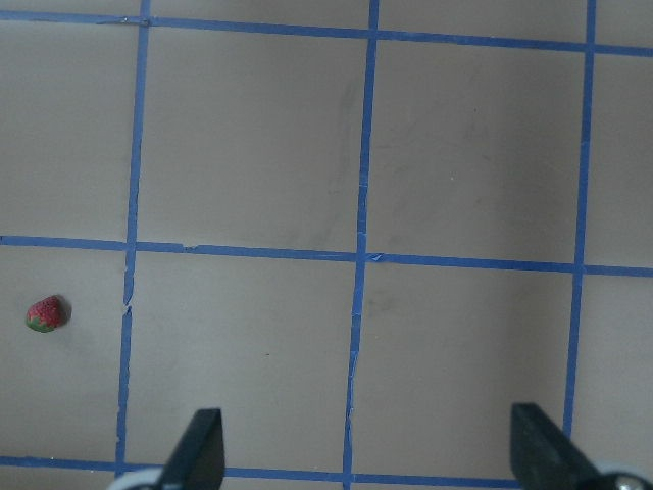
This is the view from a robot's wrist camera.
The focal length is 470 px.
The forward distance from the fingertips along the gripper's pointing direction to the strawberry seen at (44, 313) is 12.2 in.
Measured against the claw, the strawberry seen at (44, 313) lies left.
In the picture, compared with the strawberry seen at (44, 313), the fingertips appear lower.
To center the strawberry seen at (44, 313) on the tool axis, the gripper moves 11.8 in left and 1.7 in down.
